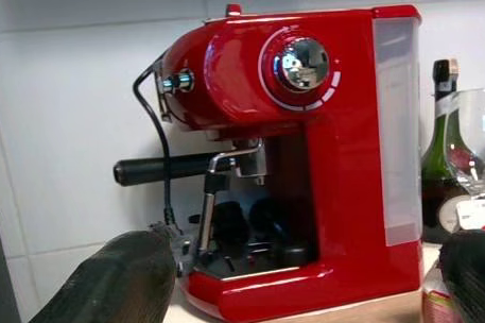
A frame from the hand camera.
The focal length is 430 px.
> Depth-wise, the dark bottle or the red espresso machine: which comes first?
the red espresso machine
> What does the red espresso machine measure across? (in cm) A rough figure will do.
approx. 31cm
